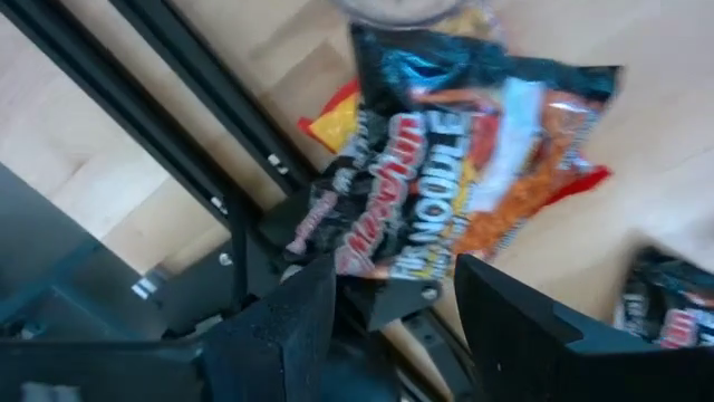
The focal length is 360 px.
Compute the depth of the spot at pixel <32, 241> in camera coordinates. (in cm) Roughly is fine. 115
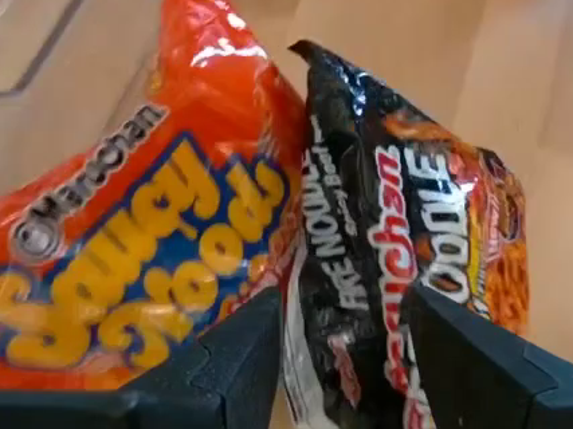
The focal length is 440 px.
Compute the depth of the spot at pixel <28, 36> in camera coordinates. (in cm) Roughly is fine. 19
